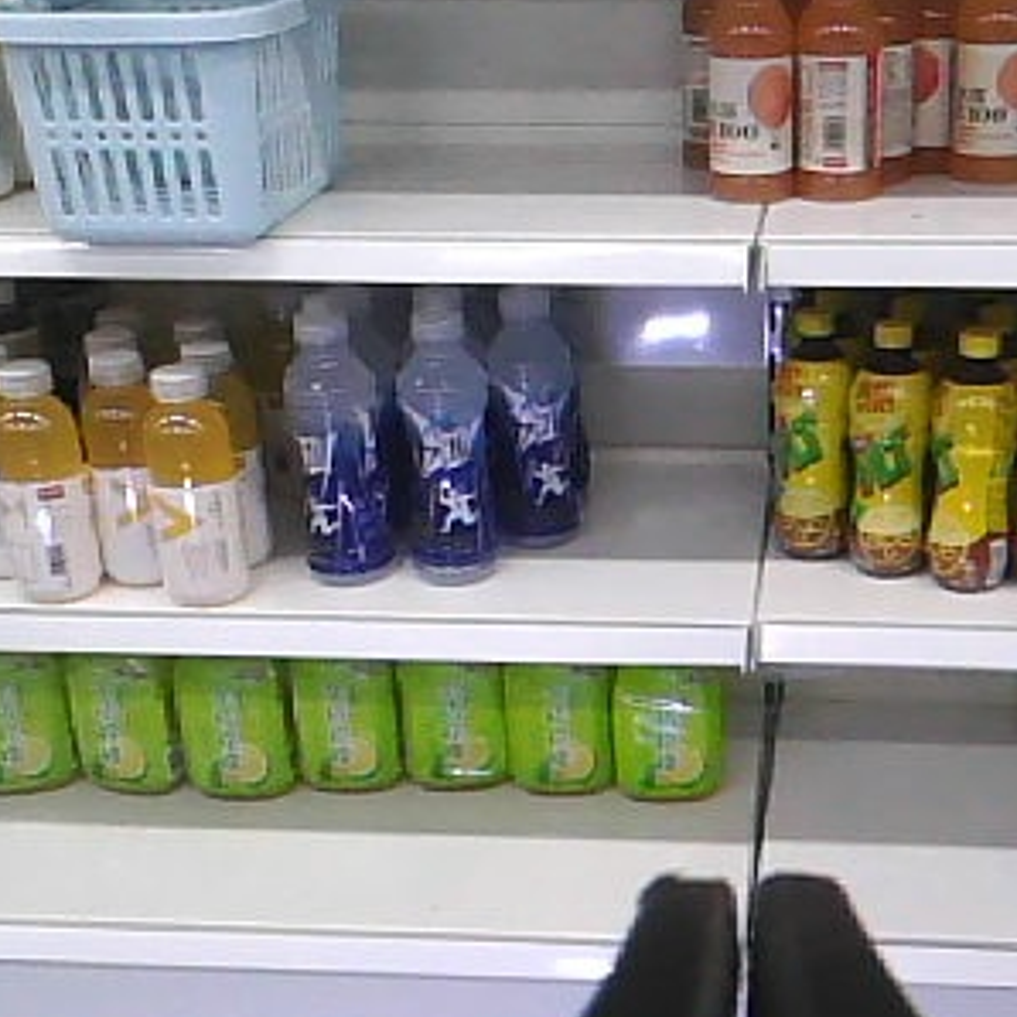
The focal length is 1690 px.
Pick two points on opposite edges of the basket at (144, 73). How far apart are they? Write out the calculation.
Real size ≈ 24.6 cm
Edge pixels: (5, 73), (336, 73)
Apparent size = 336 - 5 = 331 px
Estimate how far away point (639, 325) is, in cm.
156.1
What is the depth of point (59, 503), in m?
1.299
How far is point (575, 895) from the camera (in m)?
1.404
